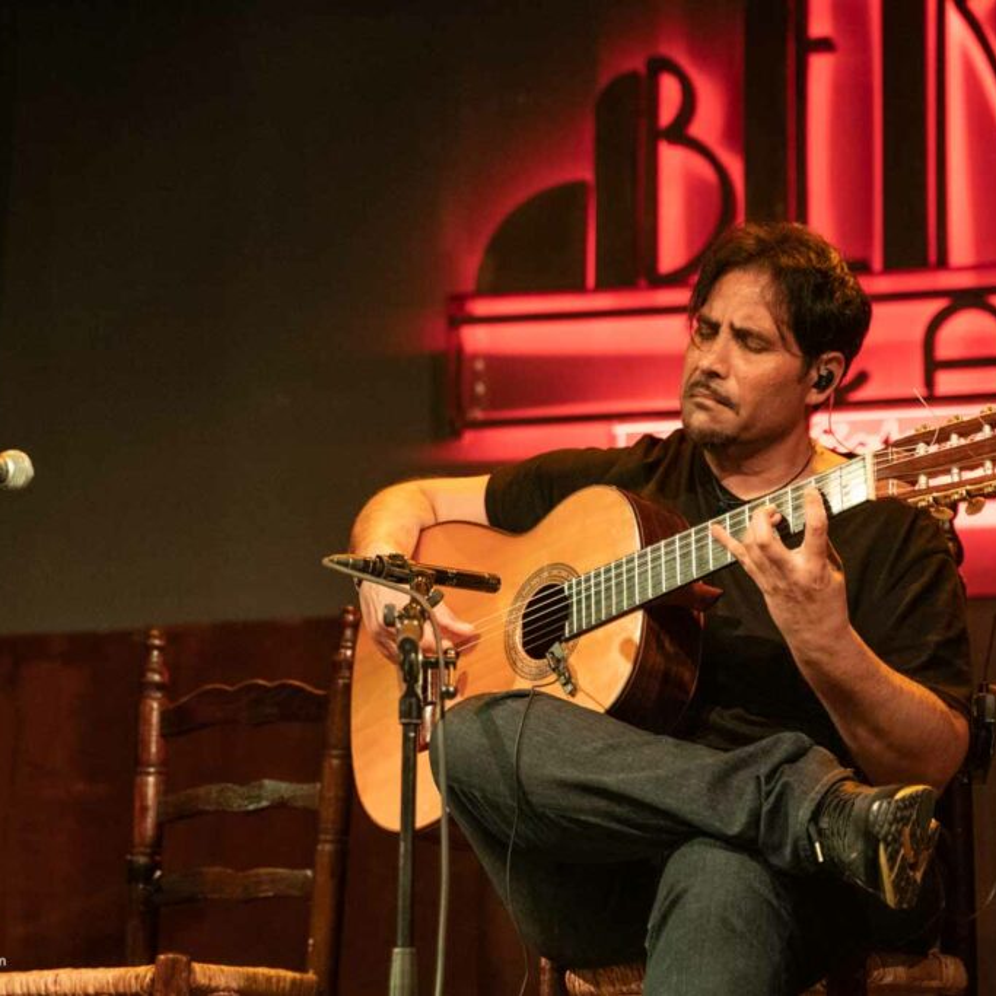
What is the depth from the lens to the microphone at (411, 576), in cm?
238.1
